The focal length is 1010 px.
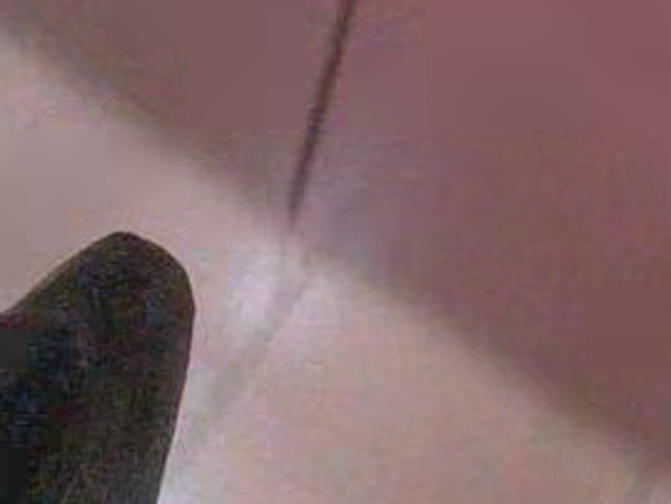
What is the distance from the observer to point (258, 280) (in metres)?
0.726

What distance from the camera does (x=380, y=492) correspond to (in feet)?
2.285

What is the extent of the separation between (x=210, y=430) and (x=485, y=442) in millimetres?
193

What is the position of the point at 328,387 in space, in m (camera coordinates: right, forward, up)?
(-0.004, 0.712, -0.095)

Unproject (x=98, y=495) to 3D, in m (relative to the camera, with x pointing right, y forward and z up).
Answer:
(-0.018, 0.078, -0.018)

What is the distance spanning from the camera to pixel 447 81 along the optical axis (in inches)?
17.74

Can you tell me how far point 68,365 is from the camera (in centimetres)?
7.5

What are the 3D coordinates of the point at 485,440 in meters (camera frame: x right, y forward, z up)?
(0.108, 0.714, -0.134)

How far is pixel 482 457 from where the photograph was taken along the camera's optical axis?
711 mm

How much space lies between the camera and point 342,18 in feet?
1.499

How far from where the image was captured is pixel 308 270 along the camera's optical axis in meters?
0.732

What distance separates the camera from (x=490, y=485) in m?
0.706

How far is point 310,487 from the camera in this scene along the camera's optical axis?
693 mm
